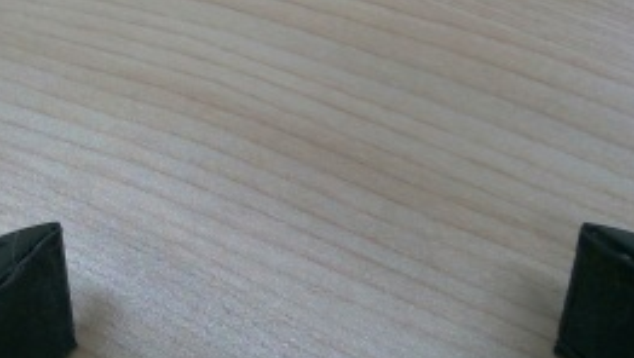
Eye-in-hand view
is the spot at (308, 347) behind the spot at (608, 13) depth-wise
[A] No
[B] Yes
A
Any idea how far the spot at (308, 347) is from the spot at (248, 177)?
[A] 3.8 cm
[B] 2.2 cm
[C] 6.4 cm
A
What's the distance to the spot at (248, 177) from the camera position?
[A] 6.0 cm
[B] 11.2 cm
B
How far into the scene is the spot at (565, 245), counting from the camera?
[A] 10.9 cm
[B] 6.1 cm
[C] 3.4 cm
A
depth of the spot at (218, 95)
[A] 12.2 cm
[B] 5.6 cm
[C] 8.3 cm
A
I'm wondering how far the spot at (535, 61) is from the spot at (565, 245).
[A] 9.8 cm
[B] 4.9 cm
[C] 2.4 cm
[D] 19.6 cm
B
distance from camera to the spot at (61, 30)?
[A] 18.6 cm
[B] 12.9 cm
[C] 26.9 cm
B
